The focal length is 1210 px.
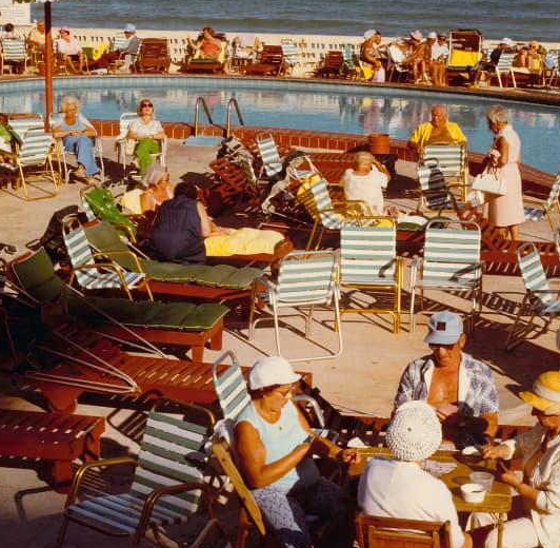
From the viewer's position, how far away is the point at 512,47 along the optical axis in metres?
22.9

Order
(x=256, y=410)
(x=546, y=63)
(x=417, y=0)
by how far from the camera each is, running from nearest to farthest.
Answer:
(x=256, y=410), (x=546, y=63), (x=417, y=0)

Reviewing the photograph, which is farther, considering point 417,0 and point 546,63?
point 417,0

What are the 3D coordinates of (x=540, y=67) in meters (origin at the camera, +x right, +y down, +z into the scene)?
(4.99, -3.94, 23.02)

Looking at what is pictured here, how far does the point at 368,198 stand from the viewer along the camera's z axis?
10362 mm

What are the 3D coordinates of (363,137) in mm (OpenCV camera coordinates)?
(1113, -1810, 16024)

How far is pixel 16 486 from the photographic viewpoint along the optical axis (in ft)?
20.4

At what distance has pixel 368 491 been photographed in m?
4.64

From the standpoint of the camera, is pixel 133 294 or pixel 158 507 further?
pixel 133 294

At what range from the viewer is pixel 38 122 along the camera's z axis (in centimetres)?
1383

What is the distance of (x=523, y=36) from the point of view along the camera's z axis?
5286 centimetres

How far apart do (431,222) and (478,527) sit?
4.41 metres

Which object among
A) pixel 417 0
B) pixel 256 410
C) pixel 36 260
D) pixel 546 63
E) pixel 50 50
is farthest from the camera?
pixel 417 0

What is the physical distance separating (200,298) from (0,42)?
15.2m

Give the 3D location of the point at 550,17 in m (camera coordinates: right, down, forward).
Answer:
(15.01, -14.25, 66.79)

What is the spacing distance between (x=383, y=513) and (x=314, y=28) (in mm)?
52874

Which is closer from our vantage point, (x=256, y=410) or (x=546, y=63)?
(x=256, y=410)

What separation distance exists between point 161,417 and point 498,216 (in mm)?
5151

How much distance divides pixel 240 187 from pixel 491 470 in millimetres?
7055

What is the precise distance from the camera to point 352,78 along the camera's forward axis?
23356 millimetres

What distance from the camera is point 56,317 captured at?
7.73m

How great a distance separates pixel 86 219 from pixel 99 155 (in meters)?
4.10

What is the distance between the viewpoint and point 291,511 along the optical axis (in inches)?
198
